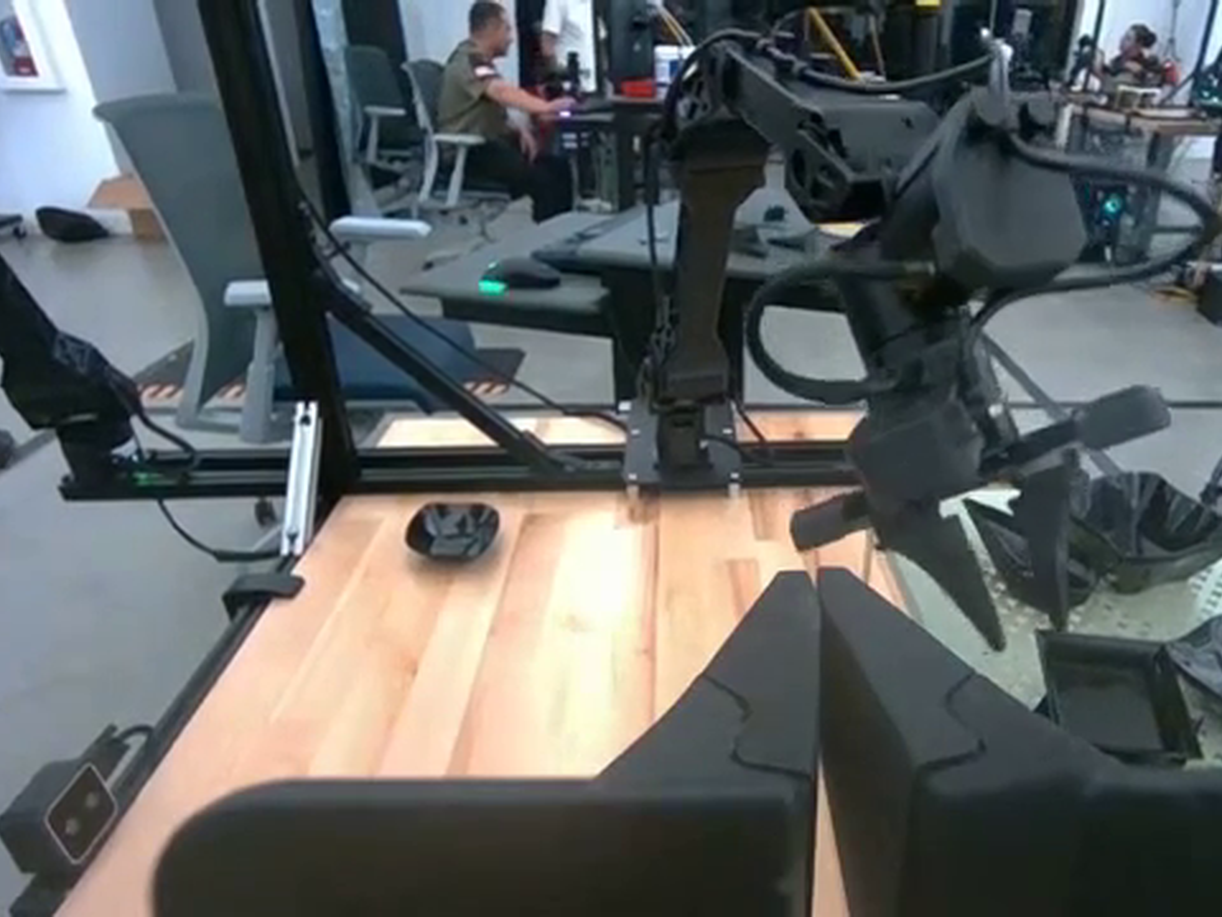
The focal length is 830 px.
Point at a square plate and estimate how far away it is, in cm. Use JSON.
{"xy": [1113, 694], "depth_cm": 39.2}
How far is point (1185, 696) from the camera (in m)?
0.381
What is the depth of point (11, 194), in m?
3.868
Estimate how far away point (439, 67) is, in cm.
440.3
